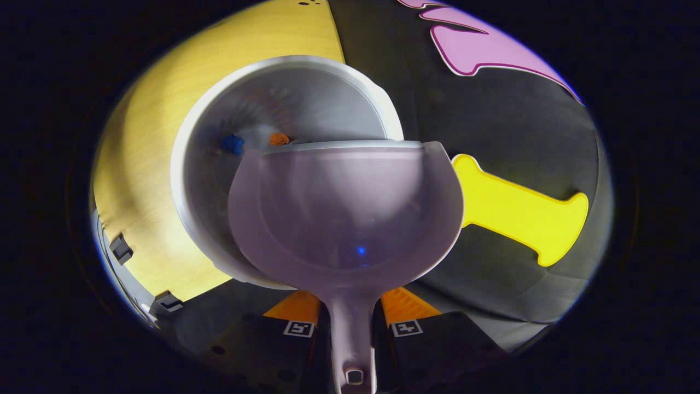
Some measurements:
Does the camera see the tipped dustpan at pixel (345,214) from a shorter distance than the surface at (441,101)? True or false? True
The surface at (301,231) to the tipped dustpan at pixel (345,214), how far? [centimeters] Round it. 5 cm
In this picture, how far from the camera is the surface at (383,313)? [centimeters] Round it. 8 cm
